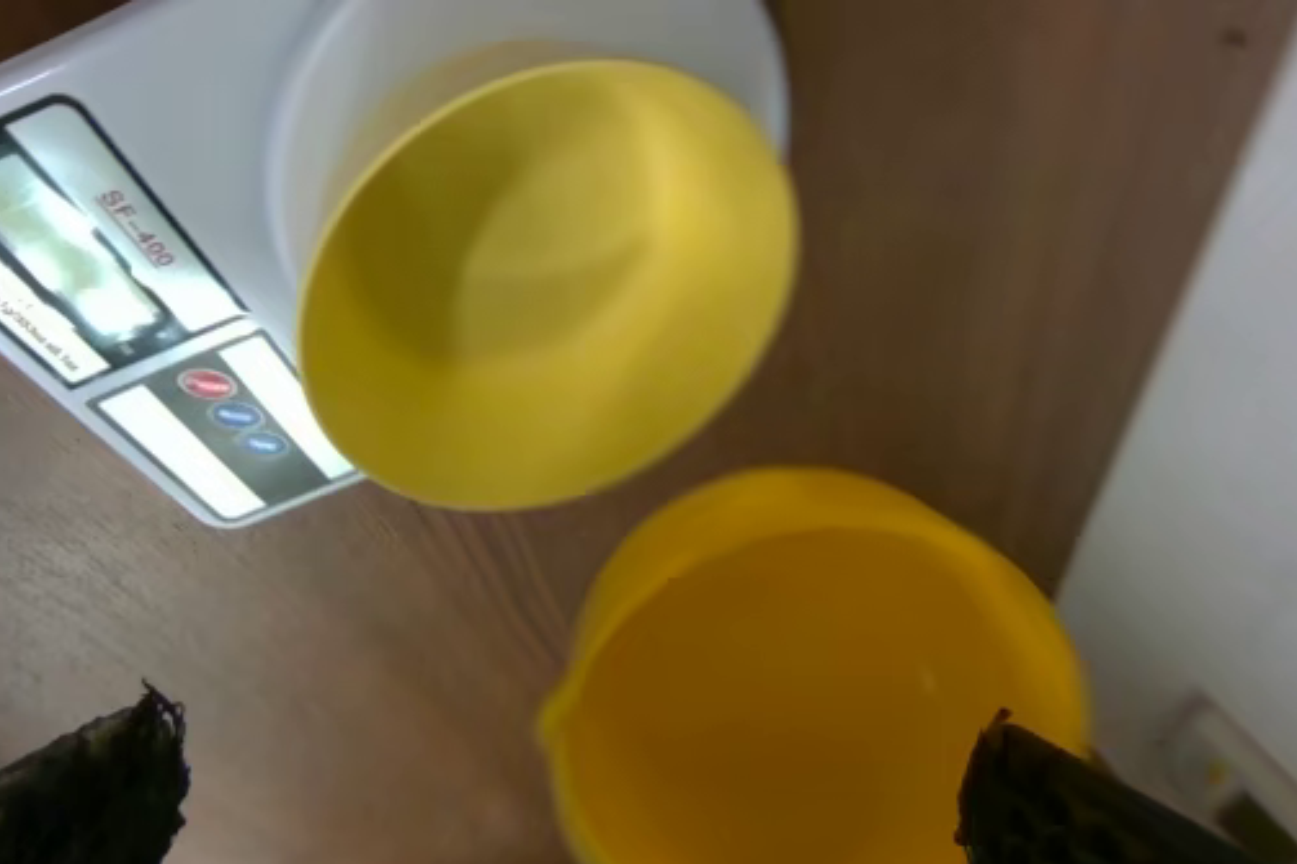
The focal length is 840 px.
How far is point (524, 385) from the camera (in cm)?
25.0
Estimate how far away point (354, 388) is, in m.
0.20
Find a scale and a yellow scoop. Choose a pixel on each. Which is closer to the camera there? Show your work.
Scale: pixel (96, 194), depth ≈ 19.5 cm
Yellow scoop: pixel (547, 287), depth ≈ 23.9 cm
Comparison: 19.5 < 23.9
Closer: scale
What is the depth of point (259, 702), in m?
0.39
